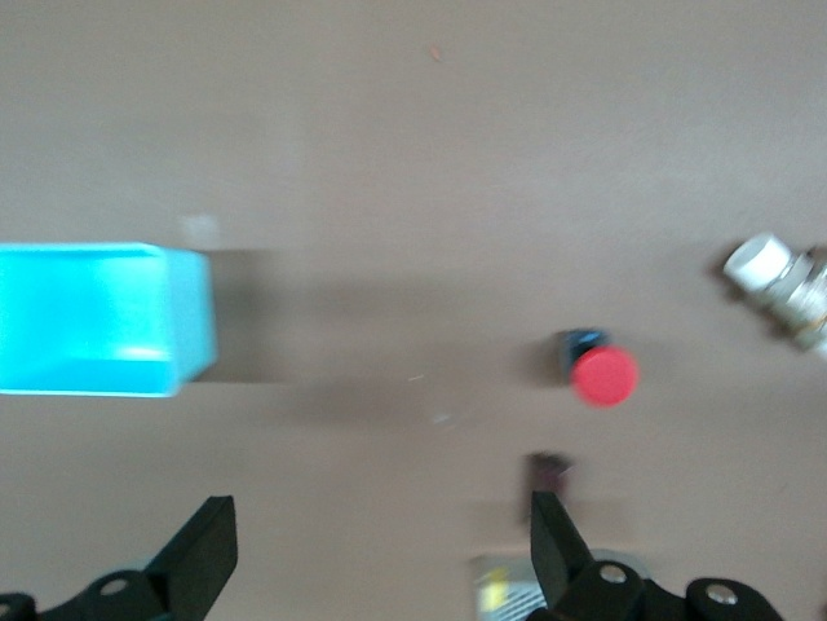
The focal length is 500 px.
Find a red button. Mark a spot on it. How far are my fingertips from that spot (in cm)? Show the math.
Where the fingertips would meet: pixel (386, 505), depth: about 16.4 cm
Red button: pixel (604, 374), depth: about 31.4 cm
Forward = object depth - fingertip depth = 31.4 - 16.4 = 15.0 cm
Right of the fingertips: about 12.8 cm
Down from the fingertips: about -2.6 cm
Total distance = sqrt(forward^2 + right^2 + down^2) = sqrt(15.0^2 + 12.8^2 + (-2.6)^2) = 19.9 cm
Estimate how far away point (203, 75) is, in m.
0.387
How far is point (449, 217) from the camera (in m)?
0.384
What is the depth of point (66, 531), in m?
0.466
